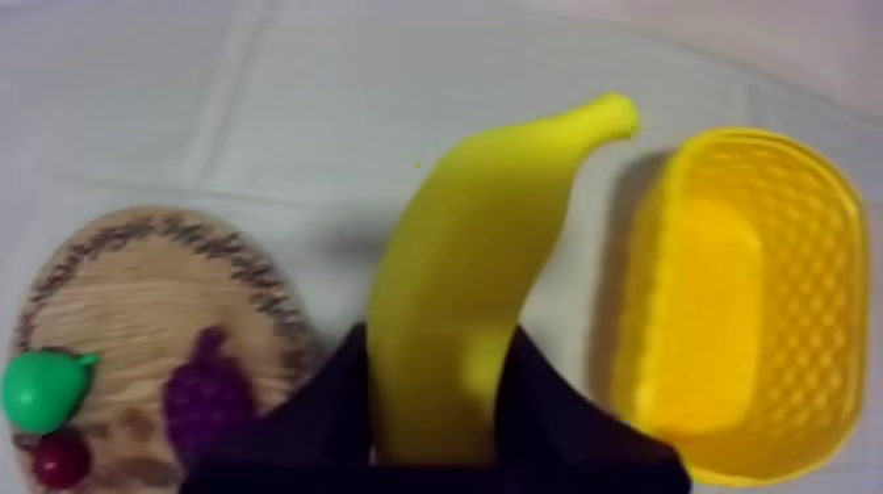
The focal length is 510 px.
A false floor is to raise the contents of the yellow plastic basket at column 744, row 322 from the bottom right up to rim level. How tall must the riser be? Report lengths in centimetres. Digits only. 10
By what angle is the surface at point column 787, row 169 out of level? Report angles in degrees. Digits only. 82
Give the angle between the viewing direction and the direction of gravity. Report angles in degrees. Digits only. 12
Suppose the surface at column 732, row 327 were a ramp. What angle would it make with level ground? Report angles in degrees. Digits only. 1
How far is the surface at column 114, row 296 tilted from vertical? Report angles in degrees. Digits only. 85
